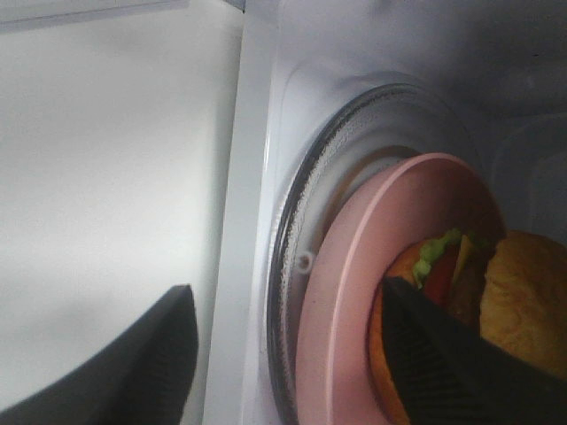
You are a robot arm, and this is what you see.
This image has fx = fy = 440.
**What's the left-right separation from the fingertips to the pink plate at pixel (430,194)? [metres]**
Right by 0.095 metres

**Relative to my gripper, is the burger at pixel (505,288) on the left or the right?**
Right

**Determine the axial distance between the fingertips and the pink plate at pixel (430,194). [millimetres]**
Roughly 156 millimetres

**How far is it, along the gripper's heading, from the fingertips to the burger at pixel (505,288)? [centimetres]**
Roughly 6.6 centimetres

